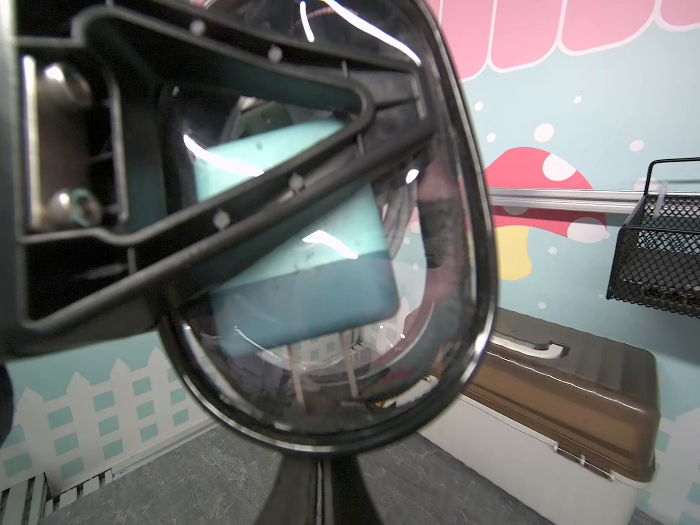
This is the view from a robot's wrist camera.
Query: Estimate the distance between the camera and the spot at pixel <634, 122>.
Result: 47.2 centimetres
Query: How far does the camera sit from the spot at pixel <586, 248>?
Result: 53.0 centimetres
Query: Please tell me the depth of the spot at pixel <590, 233> as seen from the camera.
Result: 52.4 centimetres
